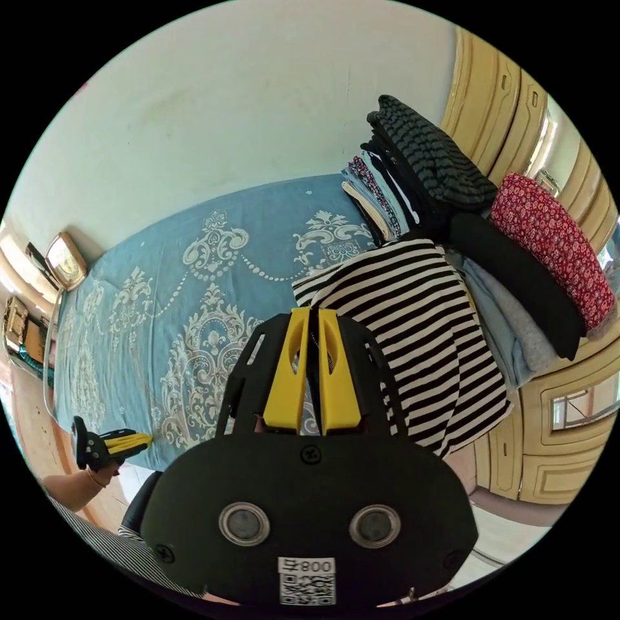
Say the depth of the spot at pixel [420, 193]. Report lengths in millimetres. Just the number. 350
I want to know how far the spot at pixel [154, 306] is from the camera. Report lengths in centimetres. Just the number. 48.1
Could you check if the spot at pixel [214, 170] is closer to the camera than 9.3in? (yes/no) No
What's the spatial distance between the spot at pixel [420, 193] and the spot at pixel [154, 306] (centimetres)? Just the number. 86.2
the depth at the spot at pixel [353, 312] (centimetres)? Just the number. 26.6
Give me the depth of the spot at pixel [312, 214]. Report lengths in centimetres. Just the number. 60.0
